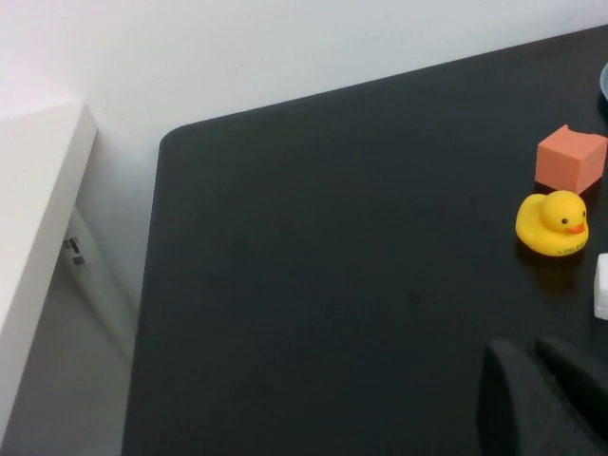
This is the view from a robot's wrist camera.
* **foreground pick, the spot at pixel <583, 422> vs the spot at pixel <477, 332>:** The spot at pixel <583, 422>
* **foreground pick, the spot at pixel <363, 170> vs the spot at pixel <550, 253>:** The spot at pixel <550, 253>
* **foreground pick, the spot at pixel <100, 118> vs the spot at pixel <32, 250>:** The spot at pixel <32, 250>
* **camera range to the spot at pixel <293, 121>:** 66 cm
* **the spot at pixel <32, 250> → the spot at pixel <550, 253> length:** 41 cm
